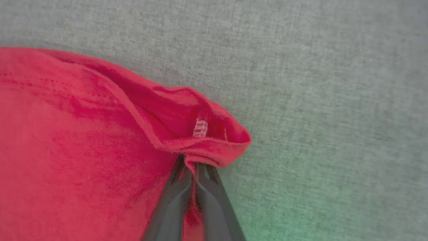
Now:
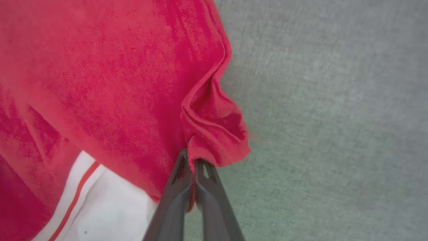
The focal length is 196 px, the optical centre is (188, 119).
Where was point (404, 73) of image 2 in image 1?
out of view
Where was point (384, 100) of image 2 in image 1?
out of view
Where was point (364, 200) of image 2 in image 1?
out of view
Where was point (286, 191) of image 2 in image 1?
out of view
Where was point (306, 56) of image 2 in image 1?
out of view
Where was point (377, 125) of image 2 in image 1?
out of view
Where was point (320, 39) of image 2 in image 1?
out of view
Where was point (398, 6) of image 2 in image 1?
out of view
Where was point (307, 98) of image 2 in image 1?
out of view
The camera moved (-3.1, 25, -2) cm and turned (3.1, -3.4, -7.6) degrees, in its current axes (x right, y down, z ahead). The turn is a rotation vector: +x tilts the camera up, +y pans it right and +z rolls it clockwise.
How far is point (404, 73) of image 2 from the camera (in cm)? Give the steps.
Same point in image 1: out of view, so can't triangulate
Depth ≈ 9.8 cm
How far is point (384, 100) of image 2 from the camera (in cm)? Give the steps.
Same point in image 1: out of view, so can't triangulate
Depth ≈ 10.1 cm
